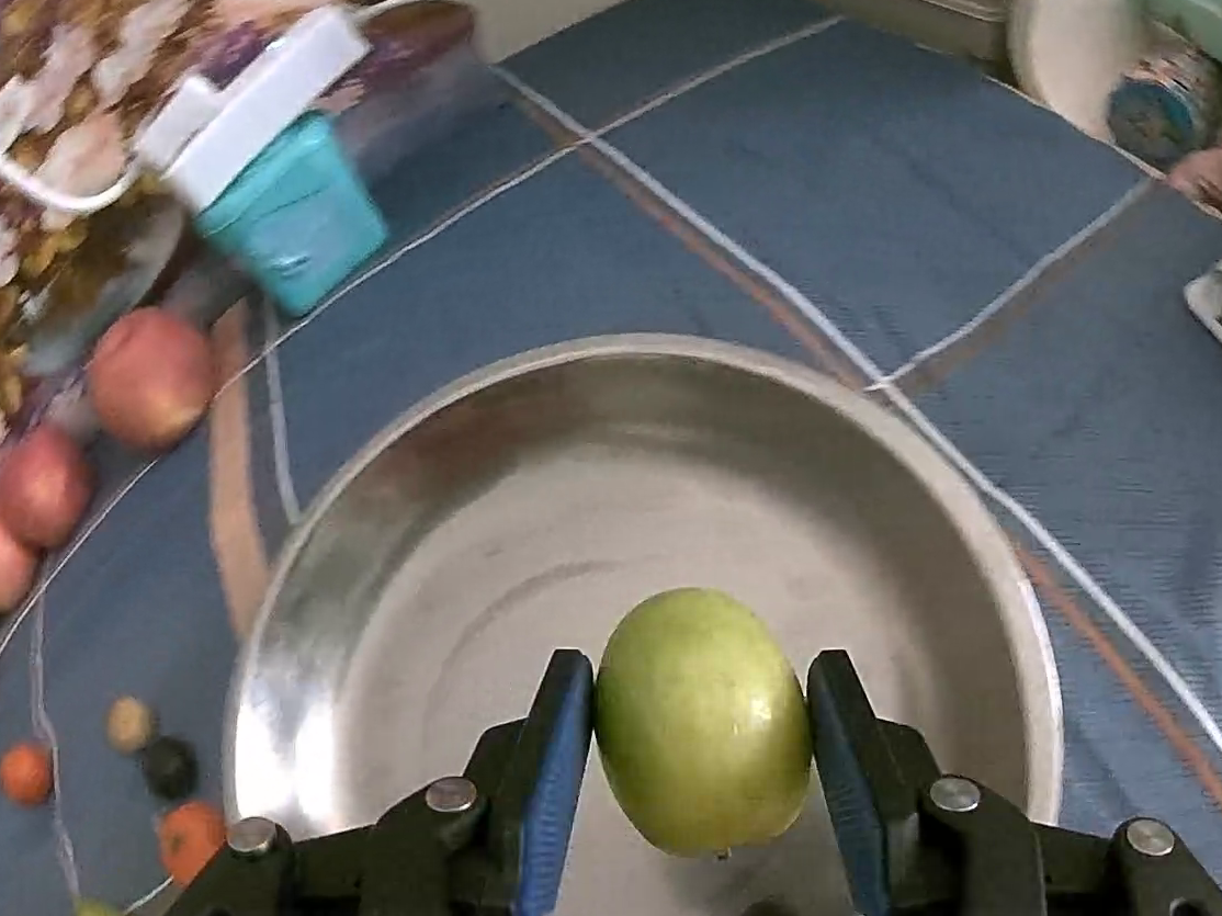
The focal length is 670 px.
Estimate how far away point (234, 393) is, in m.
0.283
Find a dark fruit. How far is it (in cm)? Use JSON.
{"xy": [169, 765], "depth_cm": 18.4}
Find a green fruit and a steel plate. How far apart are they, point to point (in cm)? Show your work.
Green fruit: at (699, 710), depth ≈ 10.2 cm
Steel plate: at (572, 482), depth ≈ 21.1 cm
Offset across the image ≈ 5.5 cm
Depth offset = 21.1 - 10.2 = 10.9 cm
Straight-line distance = √(offset across the image² + depth offset²) = √(5.5² + 10.9²) = 12.2 cm
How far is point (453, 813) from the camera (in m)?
0.072
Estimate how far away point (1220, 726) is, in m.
0.134
